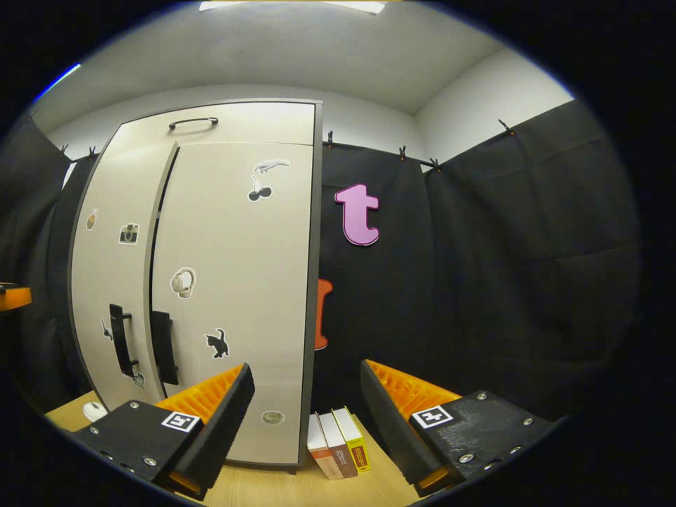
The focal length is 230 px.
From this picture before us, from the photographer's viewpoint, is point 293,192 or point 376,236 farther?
point 376,236

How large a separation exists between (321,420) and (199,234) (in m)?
0.570

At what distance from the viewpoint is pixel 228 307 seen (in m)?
0.294

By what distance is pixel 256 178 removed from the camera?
13.35 inches

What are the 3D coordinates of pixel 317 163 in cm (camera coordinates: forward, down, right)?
(38.1, -18.7, -3.2)

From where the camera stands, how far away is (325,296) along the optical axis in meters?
0.794

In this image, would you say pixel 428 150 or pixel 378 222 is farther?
pixel 428 150

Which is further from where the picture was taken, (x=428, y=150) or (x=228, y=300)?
(x=428, y=150)

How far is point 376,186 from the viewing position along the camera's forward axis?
95.2 cm

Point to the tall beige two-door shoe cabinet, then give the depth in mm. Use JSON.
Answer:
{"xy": [235, 282], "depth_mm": 303}

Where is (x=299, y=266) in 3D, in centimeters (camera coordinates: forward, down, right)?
(33.9, 2.3, -5.9)

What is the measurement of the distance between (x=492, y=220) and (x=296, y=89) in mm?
2015

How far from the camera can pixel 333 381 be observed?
0.740 m

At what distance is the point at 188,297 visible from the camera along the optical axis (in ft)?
0.899

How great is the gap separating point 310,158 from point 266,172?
9.0 centimetres

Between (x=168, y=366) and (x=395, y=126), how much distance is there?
7.490 feet

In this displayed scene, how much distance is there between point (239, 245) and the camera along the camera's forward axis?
31.3 centimetres

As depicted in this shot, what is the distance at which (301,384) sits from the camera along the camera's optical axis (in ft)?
1.028
